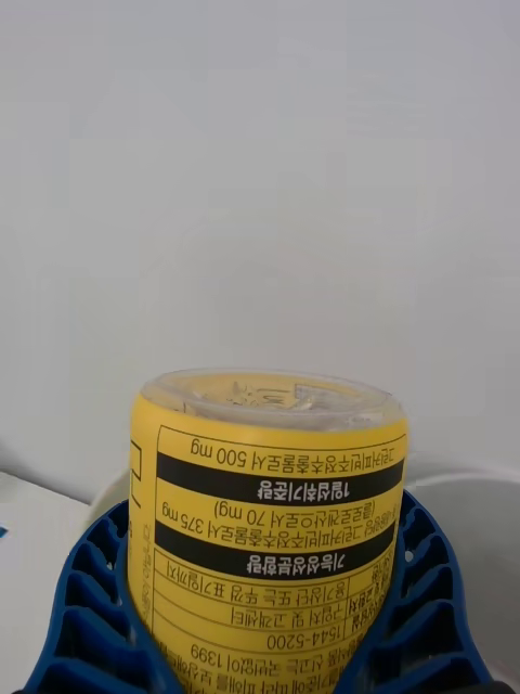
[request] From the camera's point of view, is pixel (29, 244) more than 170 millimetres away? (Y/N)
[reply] Y
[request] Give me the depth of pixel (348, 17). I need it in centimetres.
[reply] It's 23.6 centimetres away.
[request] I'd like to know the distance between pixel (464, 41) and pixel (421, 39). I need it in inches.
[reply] roughly 0.8 inches
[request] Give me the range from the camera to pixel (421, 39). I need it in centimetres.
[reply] It's about 22.4 centimetres away.
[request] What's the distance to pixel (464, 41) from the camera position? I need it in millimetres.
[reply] It's roughly 216 millimetres from the lens.
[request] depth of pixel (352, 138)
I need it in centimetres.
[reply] Roughly 26.2 centimetres from the viewpoint.
